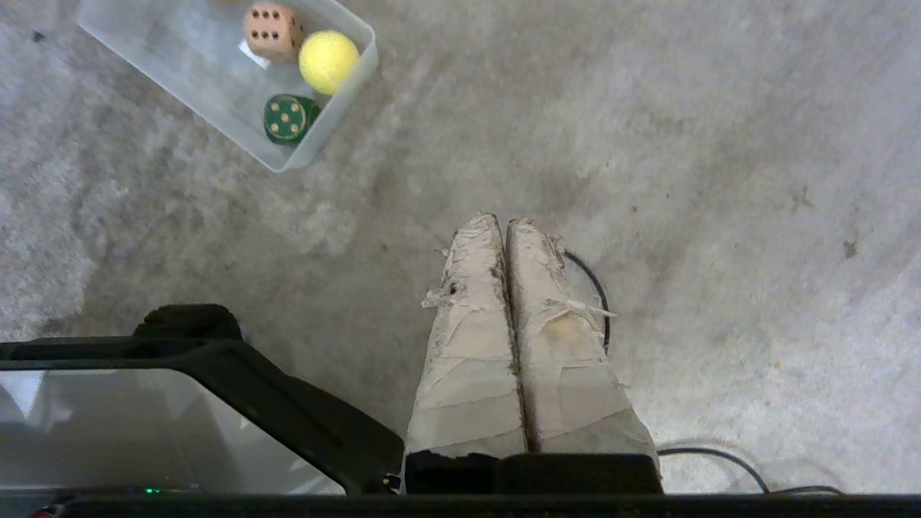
Prompt: Looking at the picture, what's the actual width of the ball located at (327,58)? I need it in meters. No need to be exact.
Response: 0.06 m

Prompt: Exceeds 0.1 m in width: the small green dotted die located at (292,112)?
Response: no

Prompt: So how far is the box located at (174,37) from the small green dotted die located at (292,112)? I need it in meters. No need to be exact.
Response: 0.20 m

